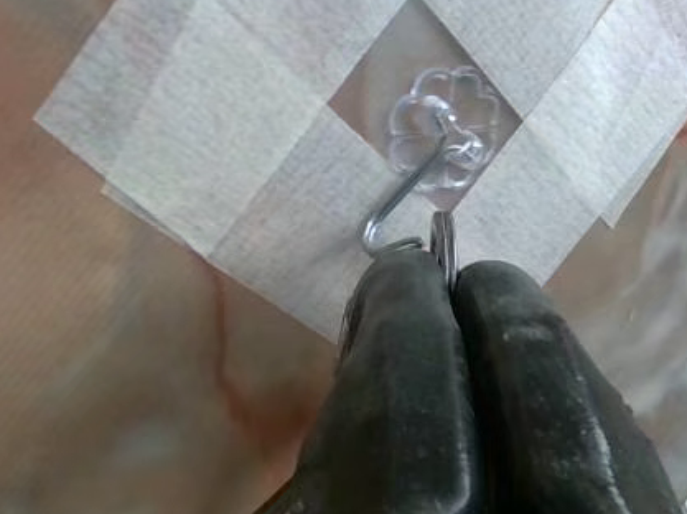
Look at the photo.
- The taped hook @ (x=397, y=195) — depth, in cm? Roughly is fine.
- Estimated at 13 cm.
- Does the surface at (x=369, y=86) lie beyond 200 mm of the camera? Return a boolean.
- False
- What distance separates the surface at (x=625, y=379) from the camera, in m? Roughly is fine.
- Estimated at 0.18 m.
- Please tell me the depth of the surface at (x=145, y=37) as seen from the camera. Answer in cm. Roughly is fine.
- Maybe 10 cm.
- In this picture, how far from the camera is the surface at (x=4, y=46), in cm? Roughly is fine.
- I'd estimate 9 cm.
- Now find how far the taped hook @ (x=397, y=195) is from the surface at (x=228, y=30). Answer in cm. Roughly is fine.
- It's about 4 cm.
